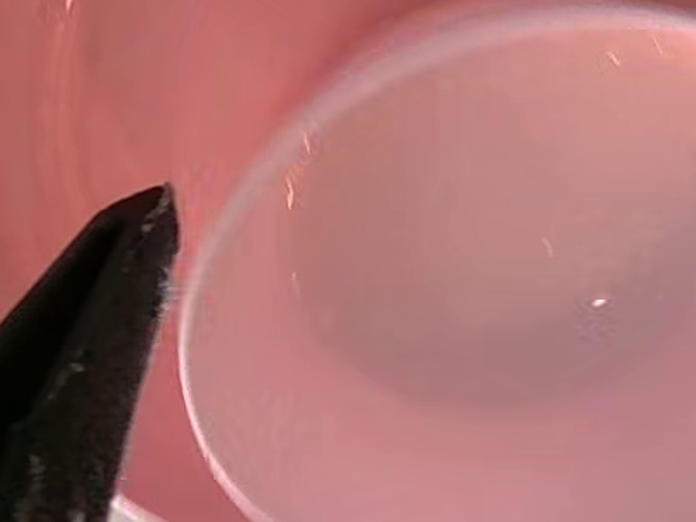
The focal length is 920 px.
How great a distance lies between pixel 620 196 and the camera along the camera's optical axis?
181 mm

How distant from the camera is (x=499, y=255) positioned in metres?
0.19

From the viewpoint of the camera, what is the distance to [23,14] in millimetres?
161

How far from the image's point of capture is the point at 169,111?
0.17 meters

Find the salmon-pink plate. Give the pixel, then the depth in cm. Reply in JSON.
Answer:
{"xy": [86, 42], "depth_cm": 16.6}

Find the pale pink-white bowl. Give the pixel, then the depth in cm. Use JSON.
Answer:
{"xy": [535, 321], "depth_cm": 19.2}

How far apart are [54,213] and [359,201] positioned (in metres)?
0.06

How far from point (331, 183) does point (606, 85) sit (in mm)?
56

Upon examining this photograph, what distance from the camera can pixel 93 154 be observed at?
177 millimetres

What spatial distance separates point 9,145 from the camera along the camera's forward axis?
0.567 ft

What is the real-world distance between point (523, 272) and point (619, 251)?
0.02 meters

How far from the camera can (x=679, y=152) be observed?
0.579ft

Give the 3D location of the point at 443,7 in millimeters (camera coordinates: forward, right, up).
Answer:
(168, 18, 46)

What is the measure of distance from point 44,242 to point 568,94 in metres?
0.11

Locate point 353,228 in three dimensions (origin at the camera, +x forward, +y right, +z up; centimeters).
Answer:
(18.2, 0.1, 0.6)

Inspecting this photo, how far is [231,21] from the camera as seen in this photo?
0.17 m
